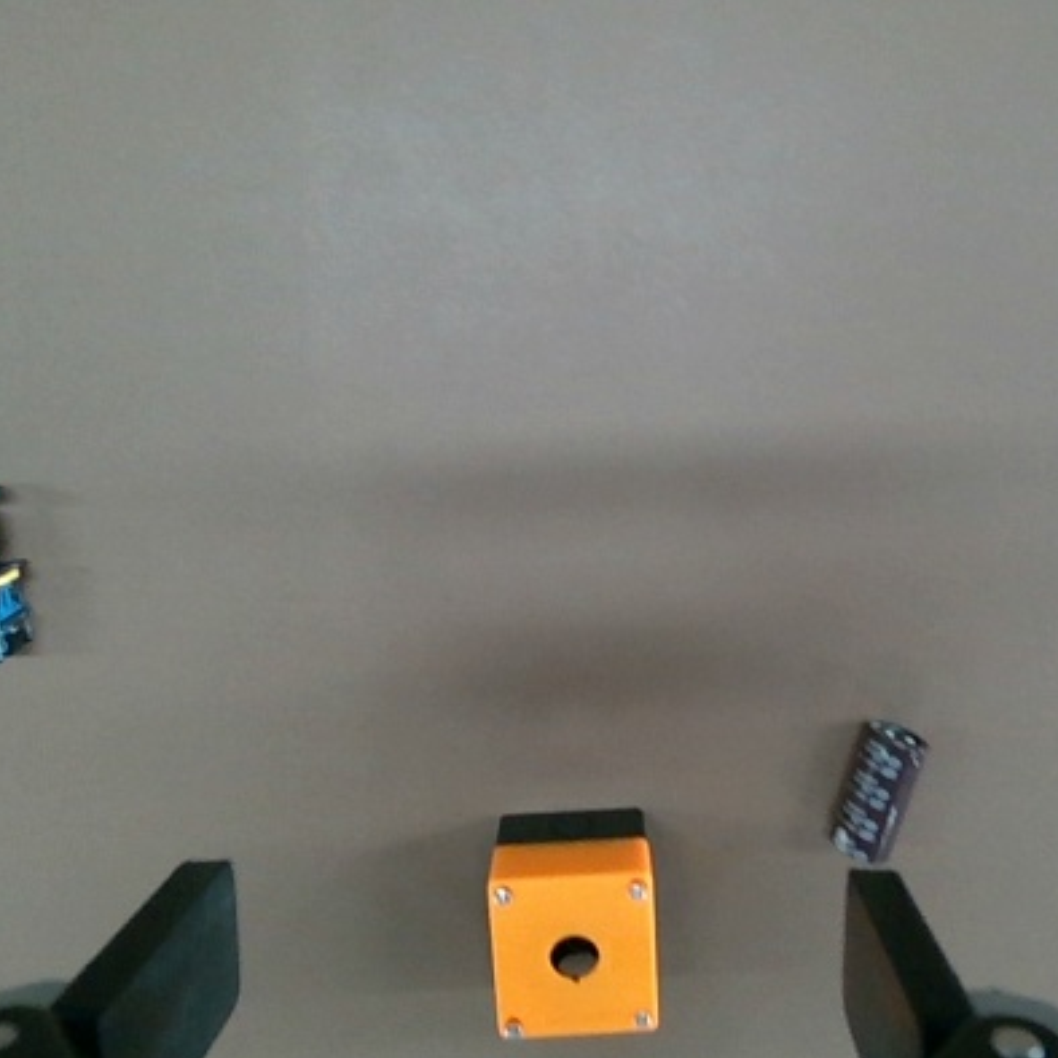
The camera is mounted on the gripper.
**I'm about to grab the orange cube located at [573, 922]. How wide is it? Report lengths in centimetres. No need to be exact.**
7 centimetres

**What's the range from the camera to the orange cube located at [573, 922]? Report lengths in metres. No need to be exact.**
0.45 metres

